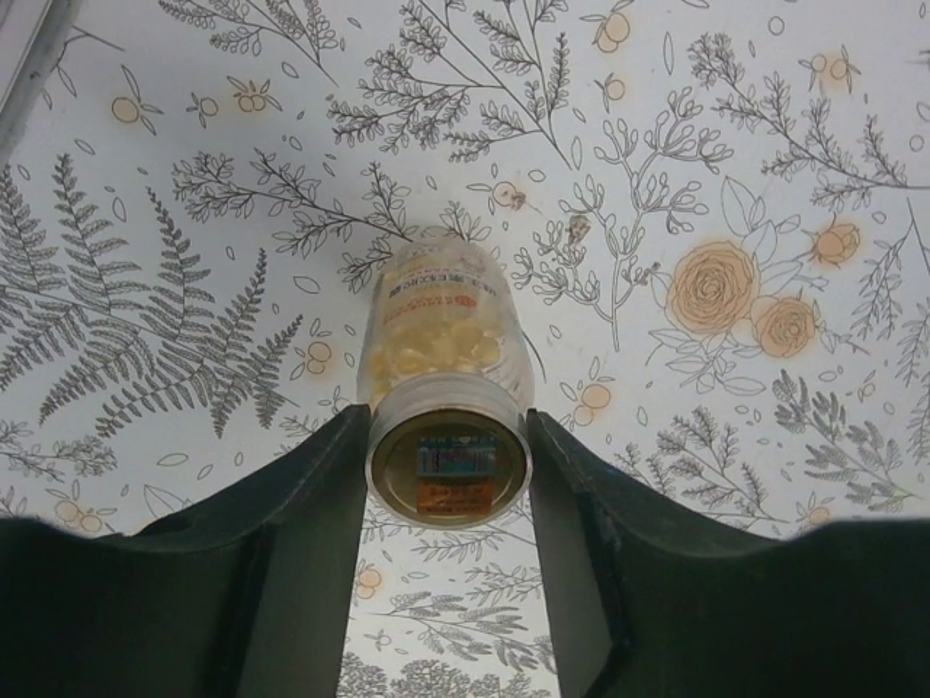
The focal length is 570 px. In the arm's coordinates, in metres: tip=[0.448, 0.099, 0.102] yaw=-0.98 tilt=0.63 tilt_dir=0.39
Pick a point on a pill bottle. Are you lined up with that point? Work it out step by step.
Pill bottle: at (443, 371)
Where the gripper would land, going straight down: (448, 423)
Error right in the picture ≈ -0.001 m
Error up in the picture ≈ 0.014 m
Picture right, in the arm's axes = (cos(yaw), sin(yaw)) = (cos(-0.98), sin(-0.98)) = (0.557, -0.830)
Picture up, in the arm's axes = (-sin(yaw), cos(yaw)) = (0.830, 0.557)
Move = error right × picture right + error up × picture up = -0.001 × (0.557, -0.830) + 0.014 × (0.830, 0.557) = (0.011, 0.009) m
Goal = tip + move = (0.448, 0.099) + (0.011, 0.009) = (0.459, 0.108) m
Distance to move = √(0.011² + 0.009²) = 0.014 m
Lined up (within 0.02 m)? 0.014 < 0.02, so yes
